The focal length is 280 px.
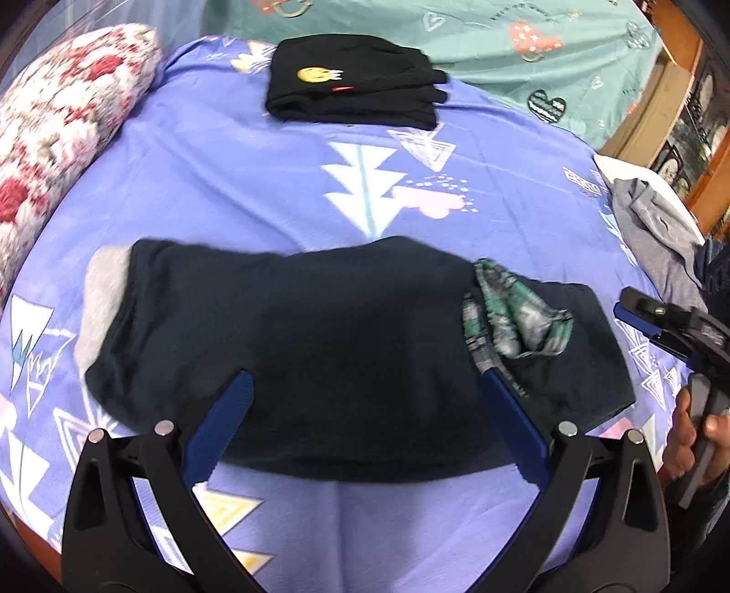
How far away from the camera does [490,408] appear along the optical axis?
0.320 feet

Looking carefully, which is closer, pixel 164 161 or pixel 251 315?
pixel 251 315

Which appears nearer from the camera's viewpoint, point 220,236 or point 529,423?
point 529,423

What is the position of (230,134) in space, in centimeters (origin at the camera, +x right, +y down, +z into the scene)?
(-17.5, -20.4, 29.3)

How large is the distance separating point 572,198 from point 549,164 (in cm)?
9.2

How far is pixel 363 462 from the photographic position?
137 millimetres

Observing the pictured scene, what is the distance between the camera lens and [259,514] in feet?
0.37

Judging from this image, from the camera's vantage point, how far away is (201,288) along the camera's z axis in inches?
6.54

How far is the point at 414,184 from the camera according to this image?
318 millimetres

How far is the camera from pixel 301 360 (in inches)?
6.30

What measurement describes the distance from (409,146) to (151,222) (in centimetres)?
34.0

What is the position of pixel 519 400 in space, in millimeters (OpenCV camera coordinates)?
(54, 38, 82)

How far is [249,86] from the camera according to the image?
0.34m

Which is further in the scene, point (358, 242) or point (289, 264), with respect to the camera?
point (358, 242)

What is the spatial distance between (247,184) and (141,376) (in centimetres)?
21.3

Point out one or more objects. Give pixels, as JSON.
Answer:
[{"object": "red-and-white floral pillow", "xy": [59, 123]}, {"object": "loose grey garment", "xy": [657, 228]}]

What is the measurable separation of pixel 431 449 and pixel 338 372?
0.07 metres

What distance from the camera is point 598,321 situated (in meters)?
0.22
